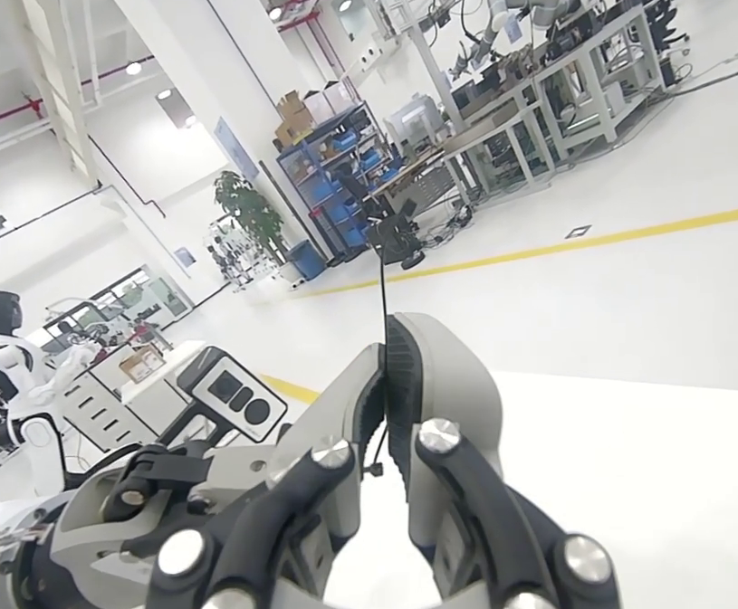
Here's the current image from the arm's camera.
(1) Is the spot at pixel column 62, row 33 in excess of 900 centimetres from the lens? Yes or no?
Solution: no
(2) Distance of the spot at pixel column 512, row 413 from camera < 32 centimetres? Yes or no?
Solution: no
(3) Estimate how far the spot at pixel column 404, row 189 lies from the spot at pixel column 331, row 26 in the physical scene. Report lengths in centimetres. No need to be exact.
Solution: approximately 378 centimetres
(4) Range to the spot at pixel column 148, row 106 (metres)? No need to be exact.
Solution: approximately 6.42 metres
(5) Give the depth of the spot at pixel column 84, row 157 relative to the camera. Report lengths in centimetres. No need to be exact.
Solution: approximately 616 centimetres
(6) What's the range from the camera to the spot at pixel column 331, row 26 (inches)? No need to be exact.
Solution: approximately 254 inches
